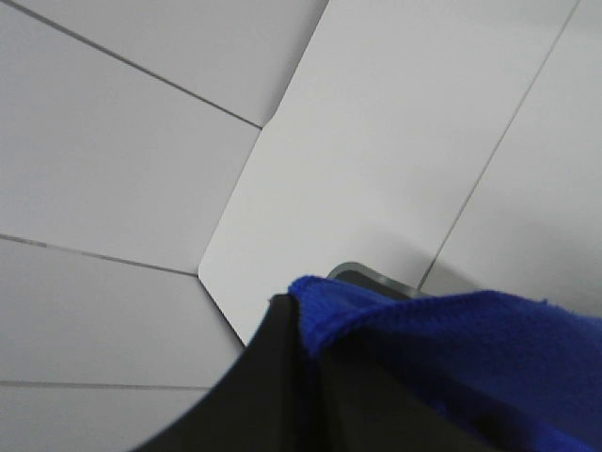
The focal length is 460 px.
Between point (554, 217) and point (21, 119), the one that comes first in depth is point (554, 217).
The distance from the camera to point (296, 29) comes out to sixty-five centimetres.
Looking through the camera, point (461, 127) is about forty-two centimetres away.
